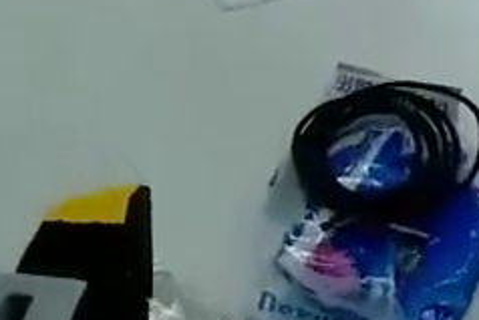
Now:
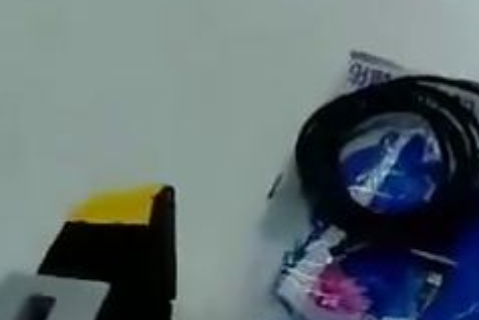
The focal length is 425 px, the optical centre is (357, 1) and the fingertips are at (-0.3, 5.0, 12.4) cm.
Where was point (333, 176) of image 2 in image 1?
[323, 167]
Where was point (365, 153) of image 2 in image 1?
[350, 150]
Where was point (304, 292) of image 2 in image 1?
[302, 264]
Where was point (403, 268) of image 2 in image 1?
[386, 242]
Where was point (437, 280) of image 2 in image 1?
[417, 252]
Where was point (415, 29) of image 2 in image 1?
[397, 41]
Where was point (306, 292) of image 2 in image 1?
[304, 264]
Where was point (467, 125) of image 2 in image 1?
[440, 123]
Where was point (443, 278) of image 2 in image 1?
[422, 251]
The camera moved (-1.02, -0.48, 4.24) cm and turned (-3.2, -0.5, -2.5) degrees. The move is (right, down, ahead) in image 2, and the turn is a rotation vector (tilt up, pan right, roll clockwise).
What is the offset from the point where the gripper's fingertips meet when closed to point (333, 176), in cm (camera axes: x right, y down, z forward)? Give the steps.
Match in image 1: (323, 167)
Lens distortion: large, but it has little effect on this depth
Without the rotation = (323, 167) rotated by (3.2, 0.5, 2.5) degrees = (321, 139)
Disparity in y = 139 - 176 = -37 px
Pixels from centre = 139 - 1 = 138 px
Depth = (focal length * move down - pixels from centre * move ahead) / disparity = (425 * (-0.48) - 138 * 4.24) / (-37) = (-204 - 585.12) / (-37) = -789.12 / (-37) = 21.3 cm
Right of the camera ~ -1.3 cm
Down from the camera ~ 9.4 cm
Offset = (right, down, depth) - fingertips = (-1.3, 9.4, 21.3) - (-0.3, 5.0, 12.4) = (-1.0, 4.4, 8.9) cm
Would closing now pinch that exact spot? no
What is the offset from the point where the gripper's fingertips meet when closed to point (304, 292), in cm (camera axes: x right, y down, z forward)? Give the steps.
Match in image 1: (302, 264)
Lens distortion: too large to triangulate
Depth ~ 15.8 cm
Right of the camera ~ -2.4 cm
Down from the camera ~ 13.2 cm
Offset = (right, down, depth) - fingertips = (-2.4, 13.2, 15.8) - (-0.3, 5.0, 12.4) = (-2.1, 8.2, 3.4) cm
Would closing now pinch that exact spot? no
